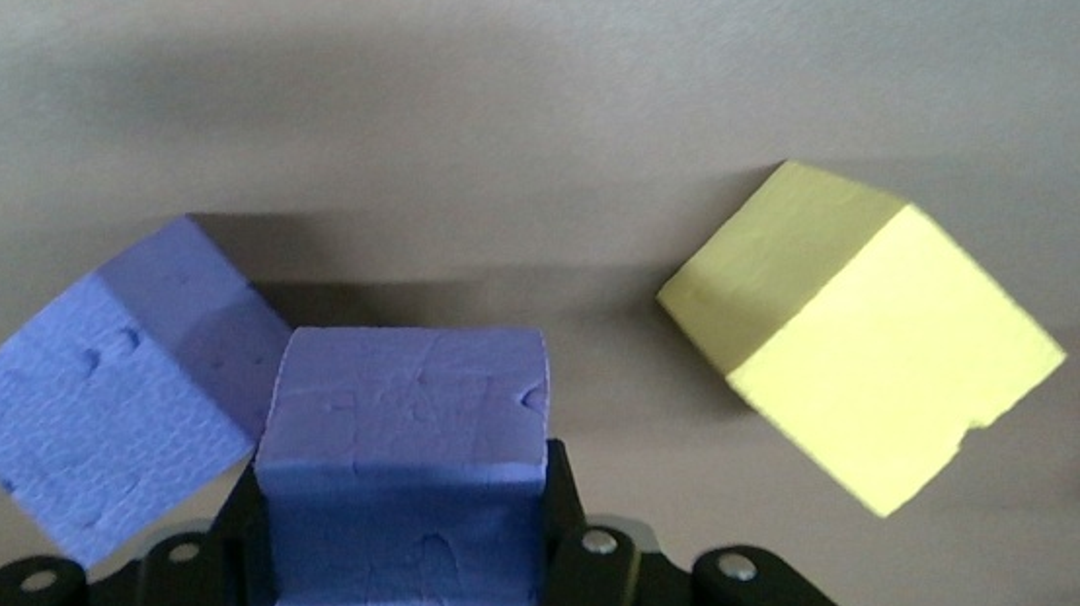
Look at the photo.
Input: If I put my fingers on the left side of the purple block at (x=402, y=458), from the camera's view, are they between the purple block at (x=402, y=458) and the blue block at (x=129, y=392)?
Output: yes
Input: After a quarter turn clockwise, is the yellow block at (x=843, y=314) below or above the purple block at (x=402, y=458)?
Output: below
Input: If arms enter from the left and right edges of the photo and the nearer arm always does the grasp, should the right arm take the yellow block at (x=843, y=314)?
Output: yes
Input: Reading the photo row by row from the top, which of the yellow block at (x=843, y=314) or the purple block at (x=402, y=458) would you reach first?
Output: the yellow block
